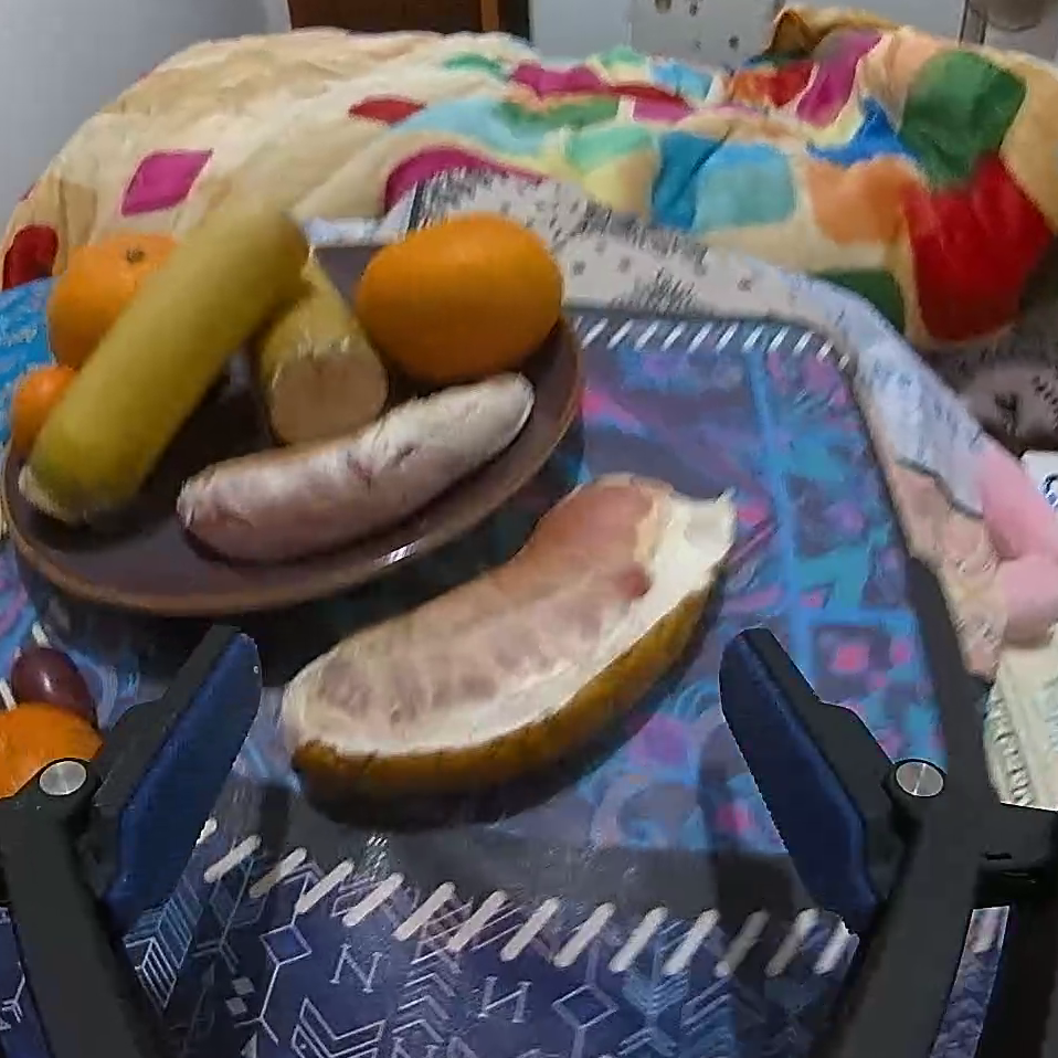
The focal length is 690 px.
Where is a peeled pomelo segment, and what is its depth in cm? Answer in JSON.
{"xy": [357, 474], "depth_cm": 15.3}
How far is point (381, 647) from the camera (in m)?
0.143
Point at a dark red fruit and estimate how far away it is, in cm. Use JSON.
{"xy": [50, 678], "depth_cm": 13.1}
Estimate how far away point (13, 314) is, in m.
0.323
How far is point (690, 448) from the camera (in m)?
0.200
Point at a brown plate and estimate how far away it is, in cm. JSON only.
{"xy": [506, 485], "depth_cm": 16.3}
